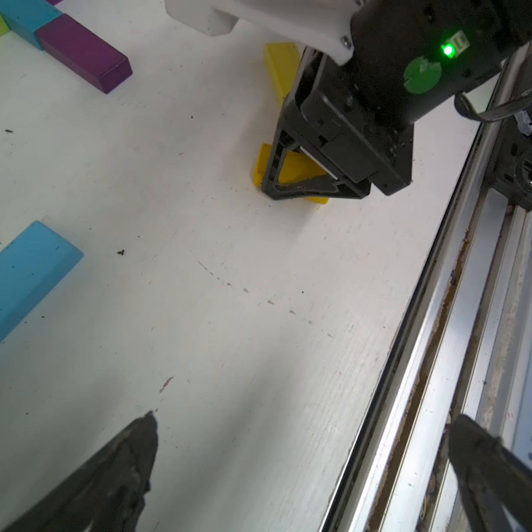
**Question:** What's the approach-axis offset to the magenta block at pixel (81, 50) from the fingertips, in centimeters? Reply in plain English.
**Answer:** Moving straight along its axis, the tool tip reaches the level of the magenta block at pixel (81, 50) after 20 cm.

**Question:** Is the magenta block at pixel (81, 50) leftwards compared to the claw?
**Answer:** Yes.

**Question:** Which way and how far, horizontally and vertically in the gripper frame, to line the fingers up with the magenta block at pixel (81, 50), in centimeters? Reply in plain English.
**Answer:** Aligning the claw with the magenta block at pixel (81, 50) in the gripper's frame takes 16 cm to the left and 12 cm up.

